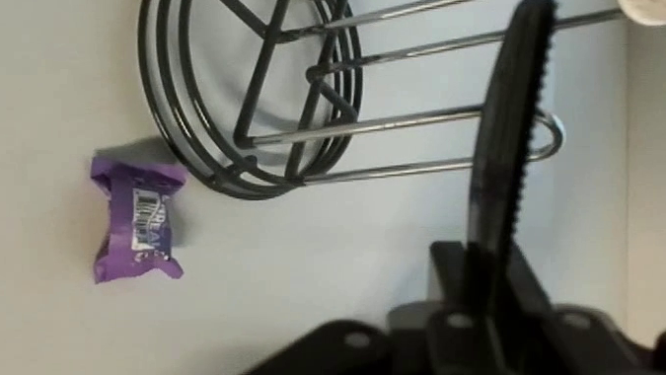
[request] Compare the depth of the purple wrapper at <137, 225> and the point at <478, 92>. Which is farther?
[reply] The point at <478, 92>
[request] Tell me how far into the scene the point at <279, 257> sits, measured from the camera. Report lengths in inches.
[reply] 18.7 in
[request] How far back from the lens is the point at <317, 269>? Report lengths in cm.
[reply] 50.4 cm
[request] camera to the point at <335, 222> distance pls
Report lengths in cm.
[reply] 52.2 cm
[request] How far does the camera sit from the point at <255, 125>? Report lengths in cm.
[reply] 46.0 cm
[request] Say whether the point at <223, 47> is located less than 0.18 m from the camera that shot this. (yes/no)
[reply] No
